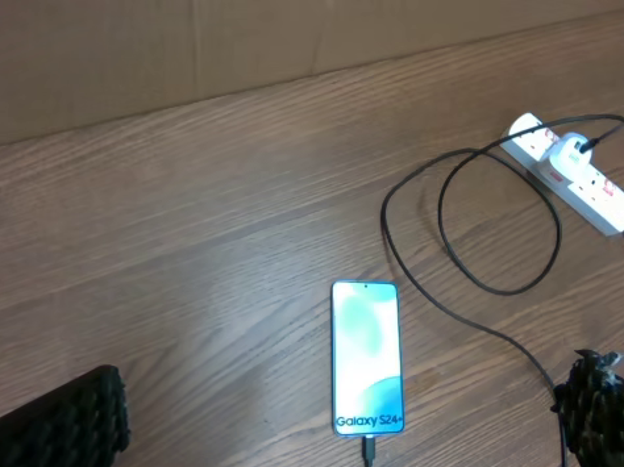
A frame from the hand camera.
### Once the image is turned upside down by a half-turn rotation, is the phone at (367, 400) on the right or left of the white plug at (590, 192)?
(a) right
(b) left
a

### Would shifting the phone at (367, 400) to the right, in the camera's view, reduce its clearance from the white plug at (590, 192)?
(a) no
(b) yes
b

